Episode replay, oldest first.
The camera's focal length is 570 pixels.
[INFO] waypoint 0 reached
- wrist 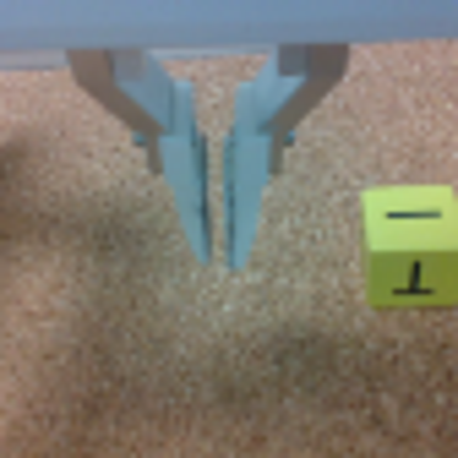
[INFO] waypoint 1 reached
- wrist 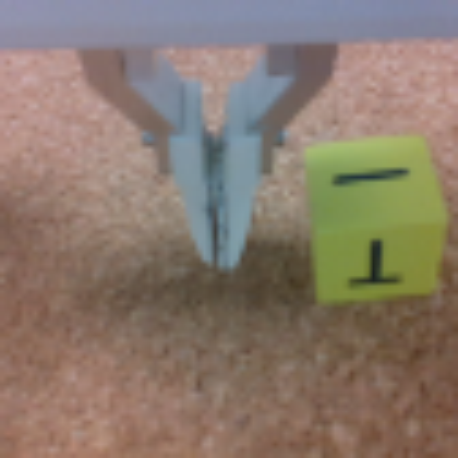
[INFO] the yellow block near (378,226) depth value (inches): 6
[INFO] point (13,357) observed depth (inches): 7
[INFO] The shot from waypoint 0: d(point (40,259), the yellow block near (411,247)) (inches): 6
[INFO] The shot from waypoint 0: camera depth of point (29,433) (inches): 8
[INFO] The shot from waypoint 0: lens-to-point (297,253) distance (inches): 10
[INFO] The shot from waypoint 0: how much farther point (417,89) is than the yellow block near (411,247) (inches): 5
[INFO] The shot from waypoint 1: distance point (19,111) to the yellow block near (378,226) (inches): 7
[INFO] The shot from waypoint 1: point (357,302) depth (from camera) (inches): 7
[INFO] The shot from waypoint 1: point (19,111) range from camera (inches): 10
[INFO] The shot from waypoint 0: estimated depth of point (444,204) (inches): 8
